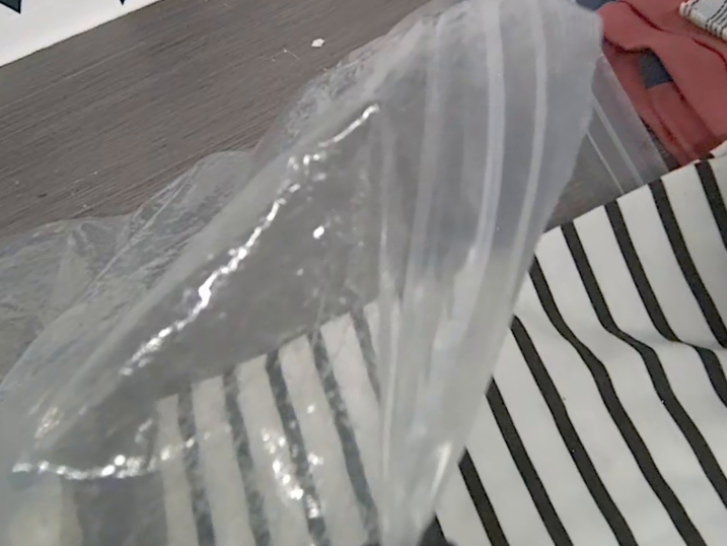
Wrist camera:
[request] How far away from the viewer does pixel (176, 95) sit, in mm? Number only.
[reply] 397
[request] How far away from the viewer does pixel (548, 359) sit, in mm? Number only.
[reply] 239
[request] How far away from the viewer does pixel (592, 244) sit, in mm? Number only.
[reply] 251
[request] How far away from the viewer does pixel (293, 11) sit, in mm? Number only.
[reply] 425
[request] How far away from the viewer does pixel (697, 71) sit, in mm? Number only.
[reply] 301
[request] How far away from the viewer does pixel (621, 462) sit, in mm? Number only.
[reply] 217
